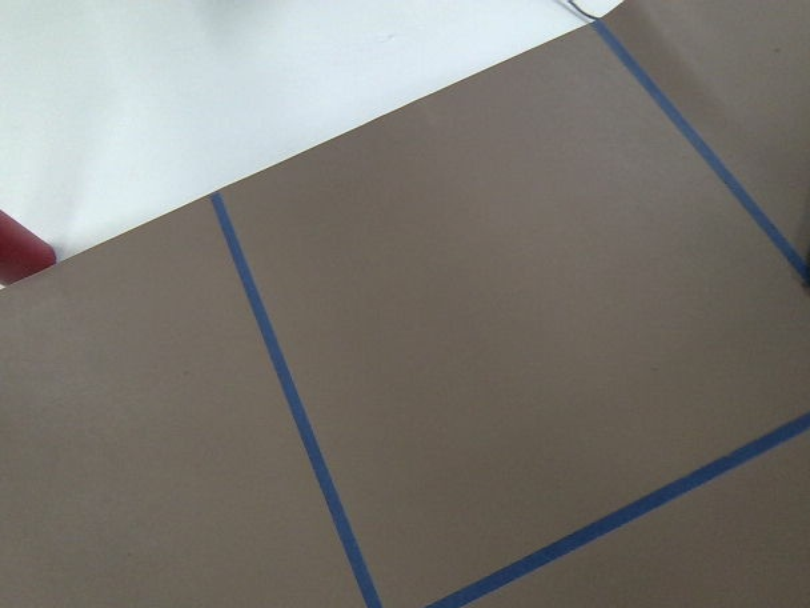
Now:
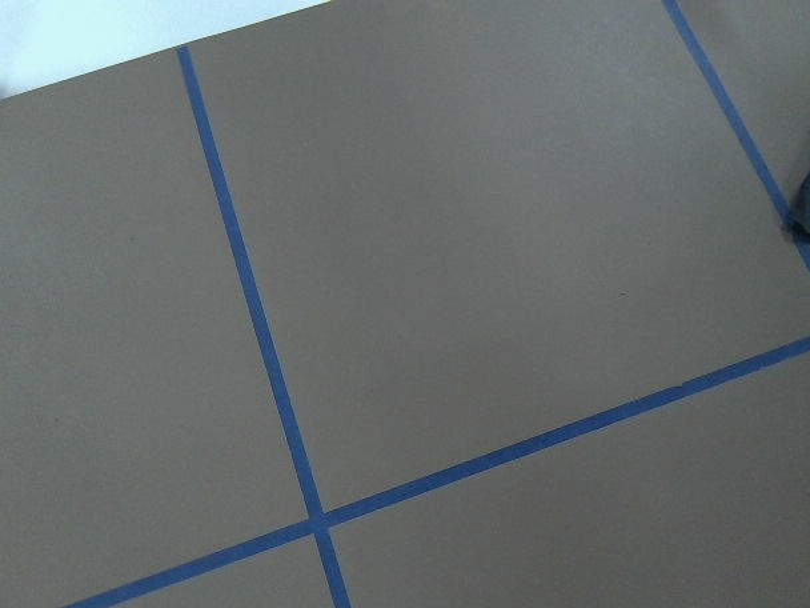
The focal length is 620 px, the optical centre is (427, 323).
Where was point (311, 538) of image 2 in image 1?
out of view
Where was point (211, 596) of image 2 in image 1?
out of view
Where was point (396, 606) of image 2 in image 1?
out of view
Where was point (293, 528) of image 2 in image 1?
out of view
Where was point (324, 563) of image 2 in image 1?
out of view
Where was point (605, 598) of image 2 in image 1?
out of view
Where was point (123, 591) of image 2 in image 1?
out of view
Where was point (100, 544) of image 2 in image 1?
out of view
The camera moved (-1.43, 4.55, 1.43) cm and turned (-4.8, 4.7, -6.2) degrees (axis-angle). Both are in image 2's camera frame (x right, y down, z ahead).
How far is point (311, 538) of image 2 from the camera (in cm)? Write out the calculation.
In image 1: out of view, so can't triangulate
Estimated depth ≈ 41.7 cm
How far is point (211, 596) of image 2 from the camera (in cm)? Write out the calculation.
In image 1: out of view, so can't triangulate
Estimated depth ≈ 40.8 cm
